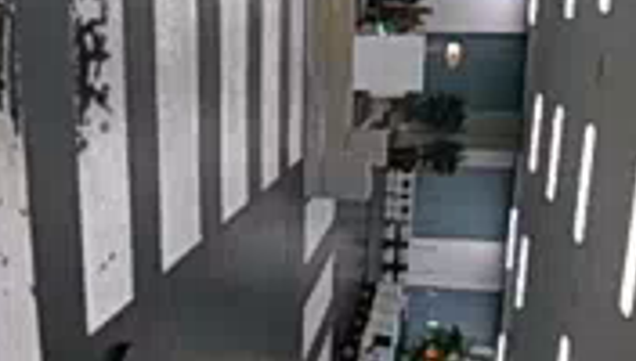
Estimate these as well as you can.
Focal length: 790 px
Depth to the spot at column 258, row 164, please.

The camera is 5.01 m from the spot at column 258, row 164.

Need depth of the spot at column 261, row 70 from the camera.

It's 4.96 m away.

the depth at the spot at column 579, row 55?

It's 9.60 m away.

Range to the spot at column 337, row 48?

Roughly 7.33 m from the viewpoint.

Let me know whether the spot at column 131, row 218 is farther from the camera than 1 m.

Yep

